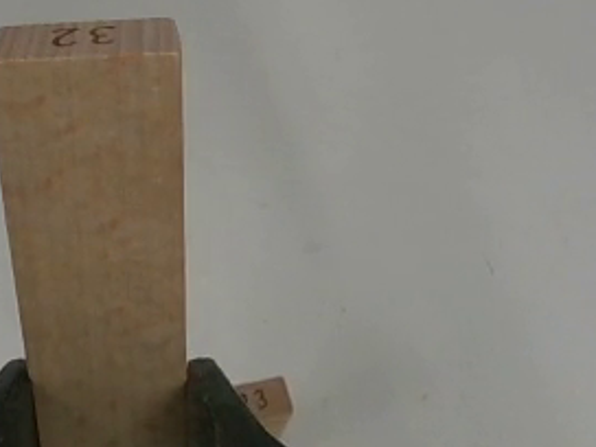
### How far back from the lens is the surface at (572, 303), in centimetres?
44.1 centimetres.

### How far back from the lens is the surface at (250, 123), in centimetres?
46.6 centimetres.

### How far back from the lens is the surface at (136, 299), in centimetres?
12.4 centimetres.

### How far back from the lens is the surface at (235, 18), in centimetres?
50.5 centimetres.

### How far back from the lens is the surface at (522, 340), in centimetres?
42.4 centimetres.

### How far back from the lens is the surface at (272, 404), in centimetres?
30.5 centimetres.

